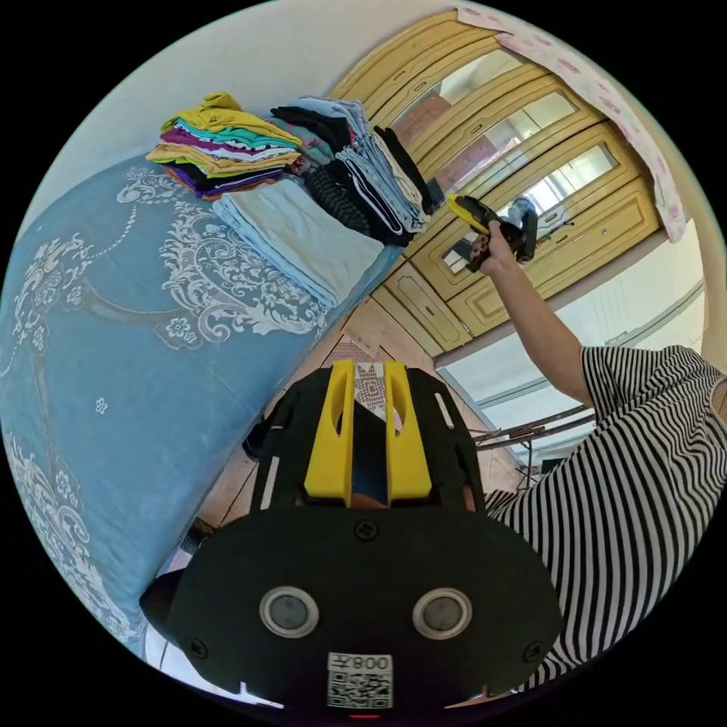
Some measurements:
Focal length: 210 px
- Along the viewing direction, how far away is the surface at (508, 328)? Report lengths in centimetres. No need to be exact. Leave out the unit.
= 122
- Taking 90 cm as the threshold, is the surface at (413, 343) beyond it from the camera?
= Yes
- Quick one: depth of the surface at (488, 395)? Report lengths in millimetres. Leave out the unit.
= 1660
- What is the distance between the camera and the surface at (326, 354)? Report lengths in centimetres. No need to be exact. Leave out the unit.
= 108
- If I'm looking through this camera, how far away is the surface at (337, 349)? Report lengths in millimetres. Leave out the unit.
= 1132
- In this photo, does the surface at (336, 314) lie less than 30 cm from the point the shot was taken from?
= No
